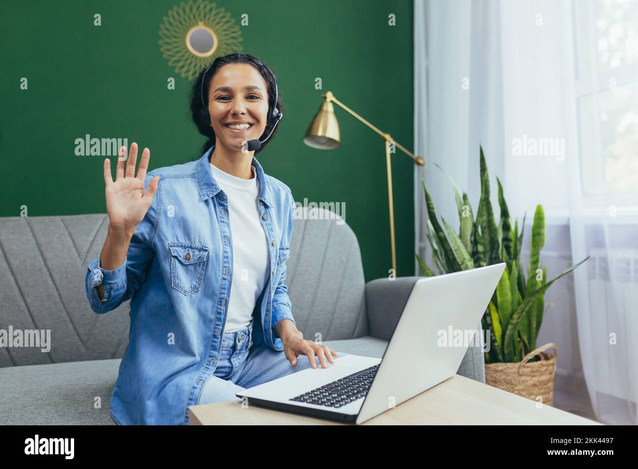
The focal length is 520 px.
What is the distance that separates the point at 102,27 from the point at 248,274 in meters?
2.02

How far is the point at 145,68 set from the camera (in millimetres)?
2738

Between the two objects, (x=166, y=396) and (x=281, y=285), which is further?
(x=281, y=285)

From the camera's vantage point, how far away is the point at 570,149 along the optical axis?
221 centimetres

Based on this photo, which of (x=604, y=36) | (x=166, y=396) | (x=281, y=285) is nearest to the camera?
(x=166, y=396)

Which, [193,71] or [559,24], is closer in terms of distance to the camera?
[559,24]

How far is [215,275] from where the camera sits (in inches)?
48.2

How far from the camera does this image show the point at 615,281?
2.03 metres

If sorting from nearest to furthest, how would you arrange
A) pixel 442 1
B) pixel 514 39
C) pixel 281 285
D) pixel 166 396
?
pixel 166 396
pixel 281 285
pixel 514 39
pixel 442 1

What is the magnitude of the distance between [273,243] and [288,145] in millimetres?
1775

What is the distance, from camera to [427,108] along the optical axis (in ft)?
10.3

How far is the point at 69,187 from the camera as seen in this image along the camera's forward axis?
8.57 ft

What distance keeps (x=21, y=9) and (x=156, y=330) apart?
7.05ft

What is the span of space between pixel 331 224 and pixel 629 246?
1200 millimetres

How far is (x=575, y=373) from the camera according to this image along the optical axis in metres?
2.32

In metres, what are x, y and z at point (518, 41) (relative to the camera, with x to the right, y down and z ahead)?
(0.95, -0.92, 2.47)

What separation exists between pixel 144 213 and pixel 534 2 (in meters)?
2.16

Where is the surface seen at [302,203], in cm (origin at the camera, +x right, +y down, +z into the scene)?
(-10, -18, 305)

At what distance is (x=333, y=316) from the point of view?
219cm

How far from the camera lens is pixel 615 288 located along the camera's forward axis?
2025 millimetres

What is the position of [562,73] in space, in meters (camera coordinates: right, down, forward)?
(1.06, -0.70, 2.26)

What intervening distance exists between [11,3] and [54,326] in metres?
1.68

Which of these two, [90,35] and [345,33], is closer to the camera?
[90,35]
